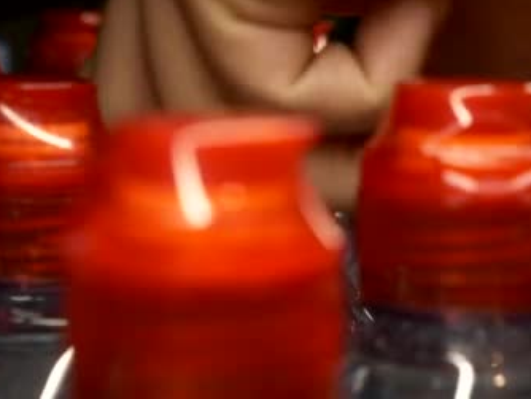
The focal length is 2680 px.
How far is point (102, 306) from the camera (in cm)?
35.2
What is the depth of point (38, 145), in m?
0.426
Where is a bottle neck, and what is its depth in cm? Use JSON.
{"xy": [457, 336], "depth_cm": 39.5}
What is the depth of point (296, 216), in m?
0.353
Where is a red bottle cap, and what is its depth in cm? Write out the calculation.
Position in the image: (465, 202)
Endpoints: (453, 310), (479, 81)
Span in the image = sqrt((479 - 453)^2 + (310 - 81)^2) = 230 px
Real span: about 3.3 cm
Distance = focal length * real span / span in the image = 2680 * 3.3 / 230 = 38.5 cm
